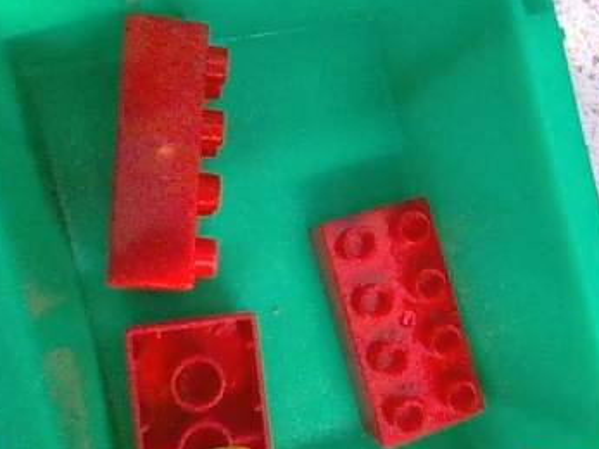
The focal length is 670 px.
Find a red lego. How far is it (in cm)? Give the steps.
Pixel: (415, 379)
Edge pixels: (368, 212), (429, 431)
Span in pixels = √((429 - 368)² + (431 - 212)²) = 227 px
Actual span ≈ 6.2 cm
Distance from the camera = focal length × actual span / span in pixels = 670 × 6.2 / 227 = 18.3 cm
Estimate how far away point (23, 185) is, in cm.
13.4
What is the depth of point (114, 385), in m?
0.175
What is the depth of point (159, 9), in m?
0.160
